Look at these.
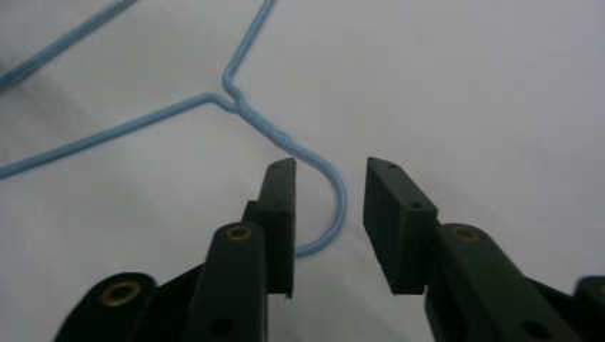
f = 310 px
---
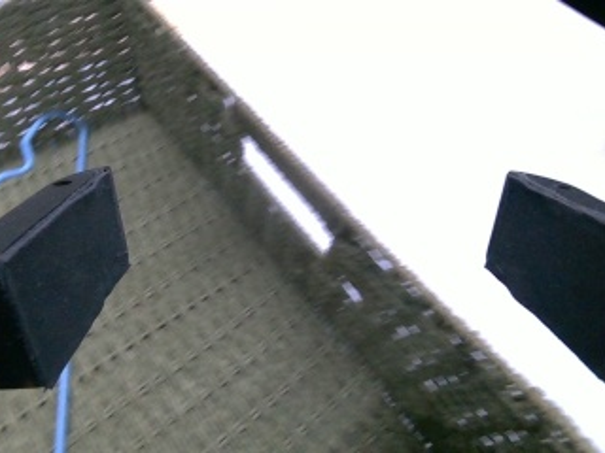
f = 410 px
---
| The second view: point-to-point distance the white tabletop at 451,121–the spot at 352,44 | 144 mm |
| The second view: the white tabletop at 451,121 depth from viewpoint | 421 mm |
